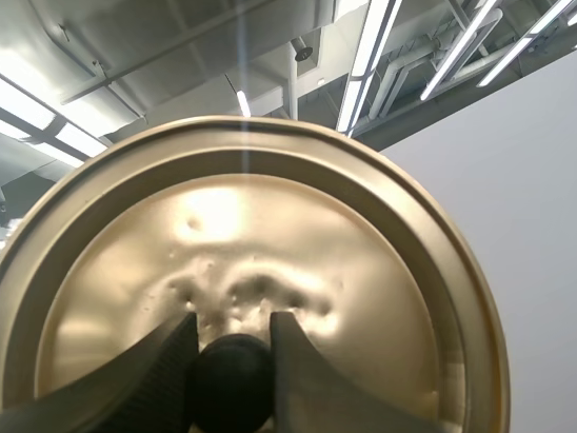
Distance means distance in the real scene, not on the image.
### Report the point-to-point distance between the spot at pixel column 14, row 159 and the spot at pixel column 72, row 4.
Around 4.0 ft.

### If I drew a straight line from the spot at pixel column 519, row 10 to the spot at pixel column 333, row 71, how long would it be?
Around 6.5 ft.

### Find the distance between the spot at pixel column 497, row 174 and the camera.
Around 2.0 ft.

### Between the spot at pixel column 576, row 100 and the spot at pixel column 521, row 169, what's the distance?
Around 0.4 ft.

